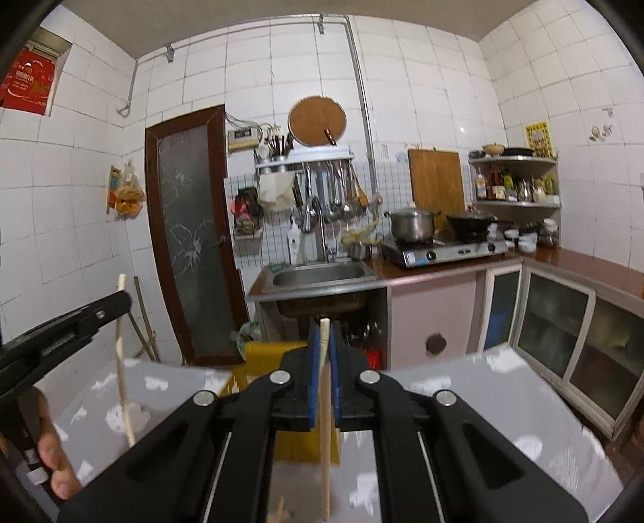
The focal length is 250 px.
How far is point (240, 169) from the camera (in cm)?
142.3
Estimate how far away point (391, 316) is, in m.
1.106
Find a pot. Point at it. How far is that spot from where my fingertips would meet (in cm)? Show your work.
Where the fingertips would meet: pixel (325, 332), depth: about 12.9 cm
Pot: pixel (412, 224), depth: about 120.0 cm
Ahead = object depth - fingertip depth = 120.0 - 12.9 = 107.1 cm
Right of the fingertips: about 45.7 cm
Down from the fingertips: about -24.0 cm
Total distance = sqrt(ahead^2 + right^2 + down^2) = sqrt(107.1^2 + 45.7^2 + (-24.0)^2) = 118.9 cm
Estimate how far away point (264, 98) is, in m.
1.335
